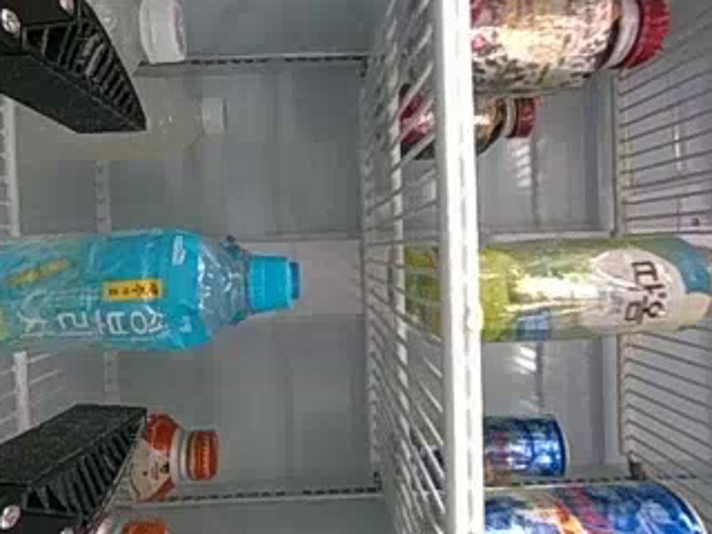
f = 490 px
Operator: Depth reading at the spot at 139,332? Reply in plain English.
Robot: Relative to the camera, the spot at 139,332 sits at a depth of 238 millimetres.
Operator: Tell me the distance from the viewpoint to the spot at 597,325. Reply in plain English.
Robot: The spot at 597,325 has a depth from the camera of 264 millimetres.
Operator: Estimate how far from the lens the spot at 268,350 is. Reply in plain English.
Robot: The spot at 268,350 is at a depth of 536 millimetres.
